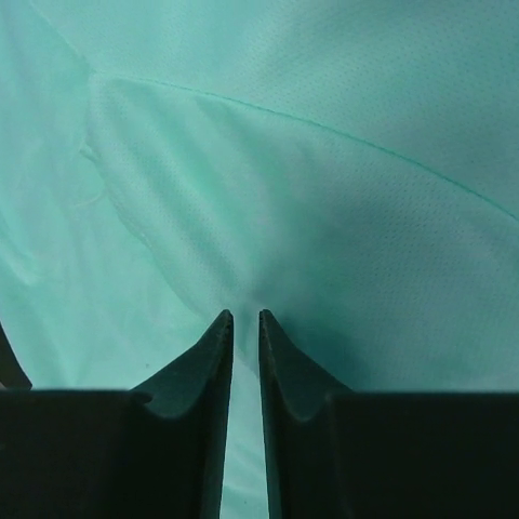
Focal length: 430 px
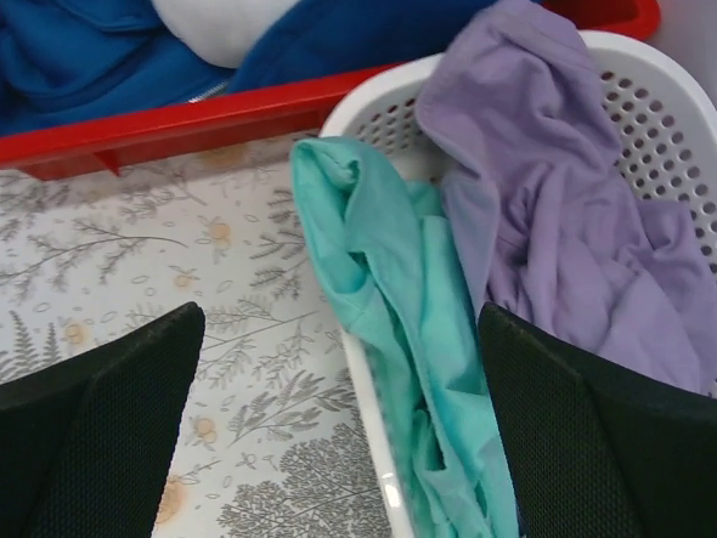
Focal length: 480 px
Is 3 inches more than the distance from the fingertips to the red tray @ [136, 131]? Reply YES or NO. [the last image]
NO

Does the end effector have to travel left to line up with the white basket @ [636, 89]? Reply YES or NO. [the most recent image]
NO

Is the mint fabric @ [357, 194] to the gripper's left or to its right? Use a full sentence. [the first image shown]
Relative to the gripper, the mint fabric @ [357, 194] is on the right.

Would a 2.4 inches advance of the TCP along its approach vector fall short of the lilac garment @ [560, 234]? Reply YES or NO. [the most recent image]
YES

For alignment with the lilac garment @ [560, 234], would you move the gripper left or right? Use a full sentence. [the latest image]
Aligning the TCP with the lilac garment @ [560, 234] requires a shift to the right.

